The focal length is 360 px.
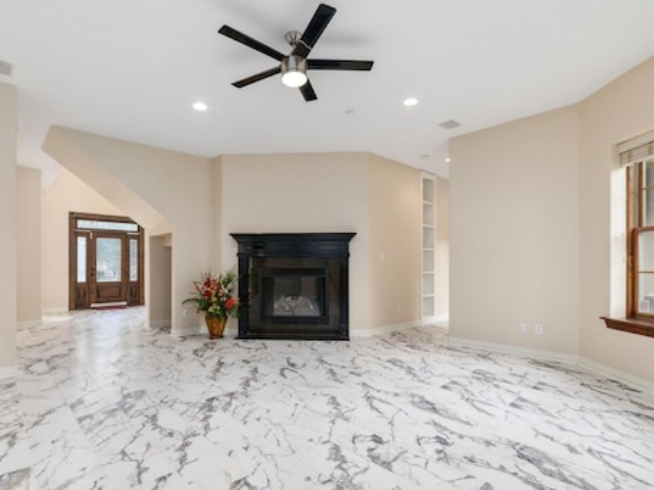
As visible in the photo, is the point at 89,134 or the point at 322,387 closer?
the point at 322,387

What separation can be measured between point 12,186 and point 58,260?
570cm

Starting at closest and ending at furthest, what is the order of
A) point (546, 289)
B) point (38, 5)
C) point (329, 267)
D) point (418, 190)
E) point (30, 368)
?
point (38, 5), point (30, 368), point (546, 289), point (329, 267), point (418, 190)

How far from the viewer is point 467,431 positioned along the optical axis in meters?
2.42

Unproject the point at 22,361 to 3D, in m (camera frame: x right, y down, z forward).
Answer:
(-3.52, 1.34, 3.71)

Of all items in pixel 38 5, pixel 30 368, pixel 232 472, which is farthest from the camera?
pixel 30 368

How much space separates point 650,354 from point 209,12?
459 centimetres

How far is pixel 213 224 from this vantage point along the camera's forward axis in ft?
19.3

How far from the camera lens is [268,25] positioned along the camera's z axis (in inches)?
108

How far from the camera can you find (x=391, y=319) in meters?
6.07

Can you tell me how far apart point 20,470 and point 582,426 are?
3.53 m

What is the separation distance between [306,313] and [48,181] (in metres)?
5.91

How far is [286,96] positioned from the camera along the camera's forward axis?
3.90 m

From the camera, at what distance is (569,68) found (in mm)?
3580

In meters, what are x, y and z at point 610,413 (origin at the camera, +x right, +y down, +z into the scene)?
(2.11, 1.28, 2.81)

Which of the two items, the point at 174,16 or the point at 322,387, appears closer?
the point at 174,16

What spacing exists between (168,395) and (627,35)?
4716 mm

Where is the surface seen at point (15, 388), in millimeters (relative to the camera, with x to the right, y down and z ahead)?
(-2810, 1293, 2874)

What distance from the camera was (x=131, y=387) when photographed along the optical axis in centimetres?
302

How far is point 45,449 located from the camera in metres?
1.93

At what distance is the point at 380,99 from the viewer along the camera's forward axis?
13.3 feet

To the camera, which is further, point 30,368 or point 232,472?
point 30,368

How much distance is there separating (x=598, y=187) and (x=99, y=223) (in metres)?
9.91
